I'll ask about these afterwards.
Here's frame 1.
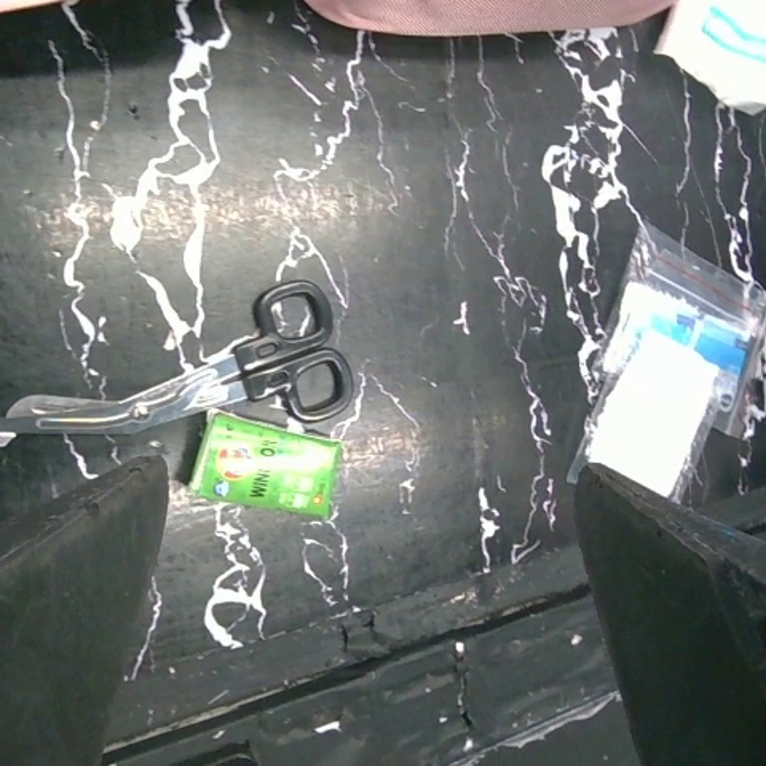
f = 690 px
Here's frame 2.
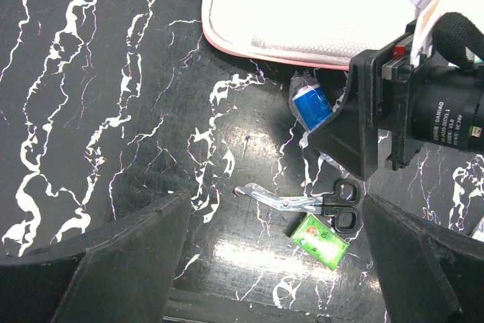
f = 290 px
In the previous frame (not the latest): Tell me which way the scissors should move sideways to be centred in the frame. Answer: Right
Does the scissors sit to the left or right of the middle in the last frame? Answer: Right
